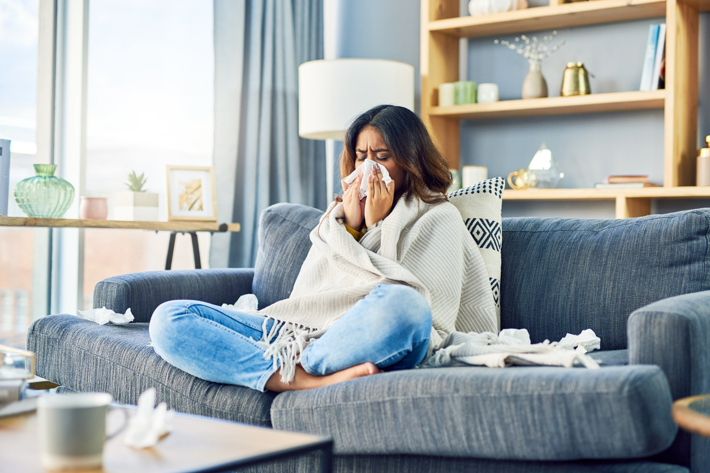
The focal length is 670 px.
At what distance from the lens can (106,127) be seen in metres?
3.06

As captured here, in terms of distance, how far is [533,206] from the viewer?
10.9 ft

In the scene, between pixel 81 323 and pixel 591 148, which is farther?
pixel 591 148

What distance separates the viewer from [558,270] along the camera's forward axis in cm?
170

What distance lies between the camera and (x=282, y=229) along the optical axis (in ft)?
7.02

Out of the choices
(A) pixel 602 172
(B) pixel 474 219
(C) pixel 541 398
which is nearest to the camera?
(C) pixel 541 398

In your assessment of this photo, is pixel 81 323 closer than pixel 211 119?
Yes

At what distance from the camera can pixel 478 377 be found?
1101mm

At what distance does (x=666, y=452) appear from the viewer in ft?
3.65

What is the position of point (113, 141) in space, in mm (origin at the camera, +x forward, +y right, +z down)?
(3094, -1111, -440)

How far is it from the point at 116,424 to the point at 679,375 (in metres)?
0.88

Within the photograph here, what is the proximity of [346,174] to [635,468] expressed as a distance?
116 cm

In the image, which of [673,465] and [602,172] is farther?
[602,172]

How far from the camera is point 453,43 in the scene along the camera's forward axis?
3.46 m

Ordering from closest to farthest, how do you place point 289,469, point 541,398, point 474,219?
point 541,398 → point 289,469 → point 474,219

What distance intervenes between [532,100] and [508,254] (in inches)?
59.2

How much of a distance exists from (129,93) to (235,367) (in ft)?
7.06

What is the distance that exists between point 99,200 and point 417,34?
1915mm

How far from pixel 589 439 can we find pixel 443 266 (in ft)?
2.05

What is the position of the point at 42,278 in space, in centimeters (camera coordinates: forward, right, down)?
(291, -136, 18)

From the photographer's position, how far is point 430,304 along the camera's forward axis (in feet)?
4.99

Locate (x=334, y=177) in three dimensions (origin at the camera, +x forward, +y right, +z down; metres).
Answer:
(3.74, -0.12, -0.33)

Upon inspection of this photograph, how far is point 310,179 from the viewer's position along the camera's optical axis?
365 cm
